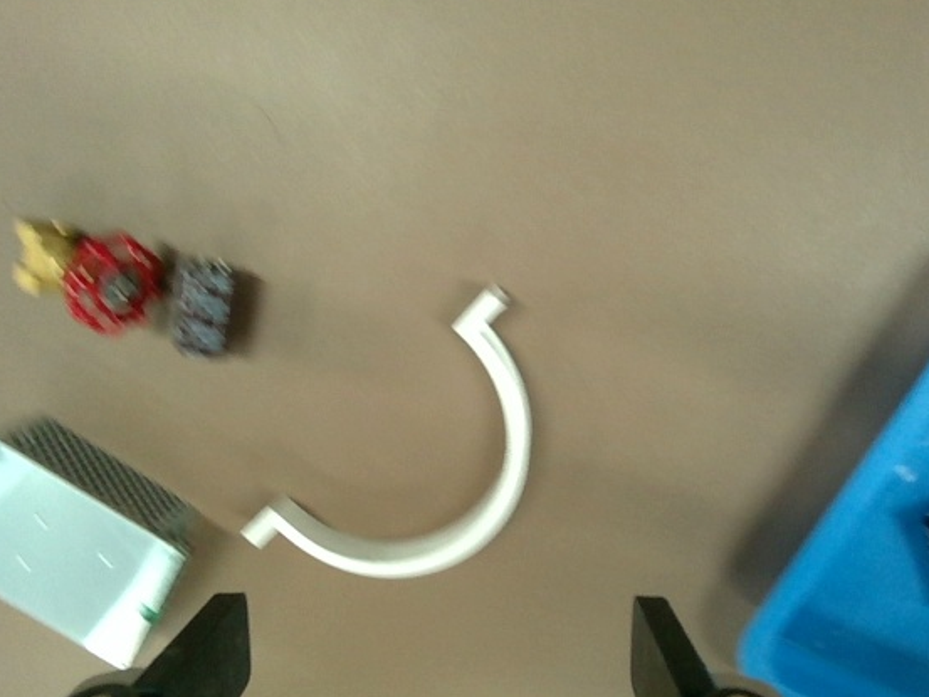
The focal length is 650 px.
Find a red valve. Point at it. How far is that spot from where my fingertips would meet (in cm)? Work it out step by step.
Where the fingertips would meet: at (439, 631), depth ~ 16.4 cm
Red valve: at (115, 276), depth ~ 32.0 cm
Ahead = object depth - fingertip depth = 32.0 - 16.4 = 15.6 cm
Right of the fingertips ~ -17.1 cm
Down from the fingertips ~ -11.6 cm
Distance = sqrt(ahead**2 + right**2 + down**2) = sqrt(15.6**2 + (-17.1)**2 + (-11.6)**2) = 25.9 cm
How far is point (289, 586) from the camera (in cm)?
40.1
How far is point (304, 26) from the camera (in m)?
0.310
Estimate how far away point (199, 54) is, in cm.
32.0
